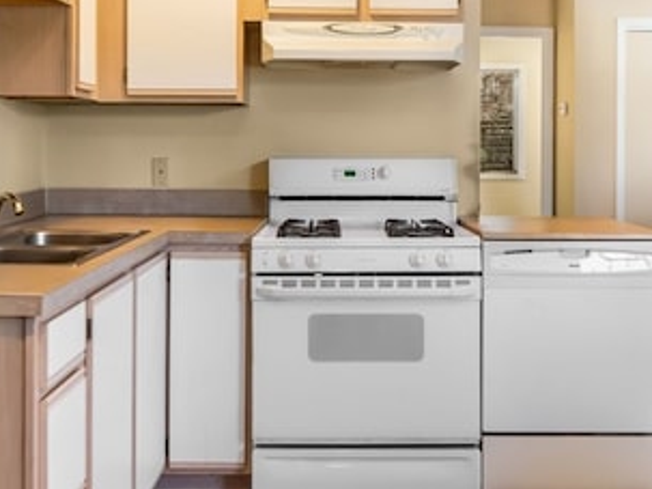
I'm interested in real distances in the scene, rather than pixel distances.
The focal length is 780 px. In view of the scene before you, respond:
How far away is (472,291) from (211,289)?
0.88 metres

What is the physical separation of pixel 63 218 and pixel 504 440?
6.10 feet

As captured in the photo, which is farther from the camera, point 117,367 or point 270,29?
point 270,29

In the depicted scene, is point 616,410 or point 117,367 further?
point 616,410

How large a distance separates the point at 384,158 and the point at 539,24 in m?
3.24

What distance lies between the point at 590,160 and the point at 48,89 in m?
3.93

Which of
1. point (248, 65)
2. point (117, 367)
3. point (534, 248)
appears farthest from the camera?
point (248, 65)

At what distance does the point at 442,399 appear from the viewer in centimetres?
263

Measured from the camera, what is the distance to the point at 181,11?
2.87 metres

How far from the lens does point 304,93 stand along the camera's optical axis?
3.23 meters

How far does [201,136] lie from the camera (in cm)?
325

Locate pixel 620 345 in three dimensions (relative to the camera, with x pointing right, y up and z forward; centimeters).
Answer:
(98, -33, 261)

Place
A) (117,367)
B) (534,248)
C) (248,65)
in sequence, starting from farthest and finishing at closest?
(248,65), (534,248), (117,367)

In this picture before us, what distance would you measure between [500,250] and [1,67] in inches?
71.3

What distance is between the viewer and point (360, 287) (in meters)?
2.56

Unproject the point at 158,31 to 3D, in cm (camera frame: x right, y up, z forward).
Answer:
(-63, 80, 289)

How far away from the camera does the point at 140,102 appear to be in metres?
3.00

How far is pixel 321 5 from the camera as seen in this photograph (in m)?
2.85

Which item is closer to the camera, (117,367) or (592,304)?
(117,367)

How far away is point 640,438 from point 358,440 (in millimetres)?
939

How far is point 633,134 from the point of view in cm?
539

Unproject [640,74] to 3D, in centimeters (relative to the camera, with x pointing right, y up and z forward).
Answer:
(220, 119, 532)

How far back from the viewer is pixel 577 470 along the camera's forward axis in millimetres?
2685
